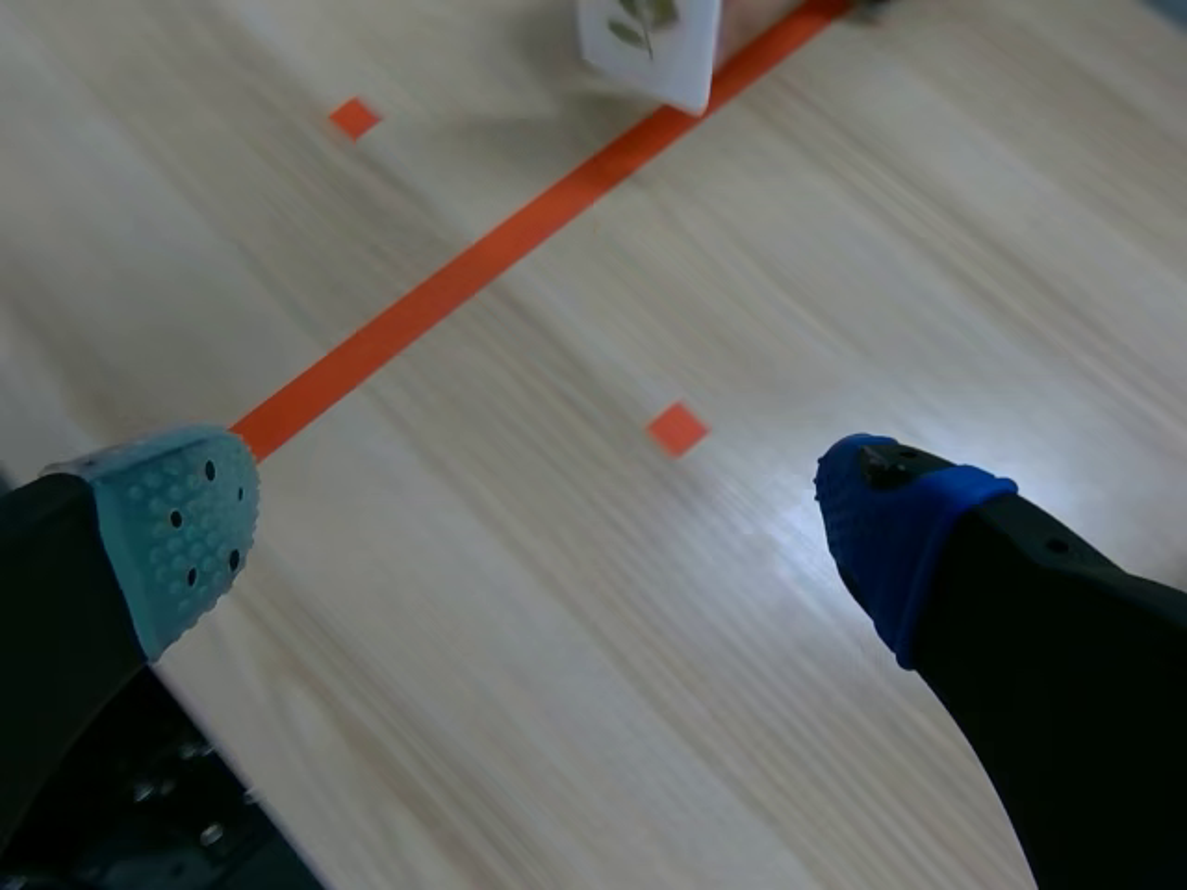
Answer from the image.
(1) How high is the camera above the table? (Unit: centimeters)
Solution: About 29.2 cm
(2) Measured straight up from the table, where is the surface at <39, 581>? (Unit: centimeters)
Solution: About 21.2 cm
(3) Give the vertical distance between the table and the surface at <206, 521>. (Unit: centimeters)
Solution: About 19.0 cm
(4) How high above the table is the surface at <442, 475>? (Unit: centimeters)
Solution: About 0.0 cm
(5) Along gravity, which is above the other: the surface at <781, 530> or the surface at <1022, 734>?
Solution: The surface at <1022, 734>
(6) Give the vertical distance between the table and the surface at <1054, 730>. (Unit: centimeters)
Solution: About 21.7 cm
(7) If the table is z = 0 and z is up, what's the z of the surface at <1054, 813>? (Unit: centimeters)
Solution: About 21.4 cm
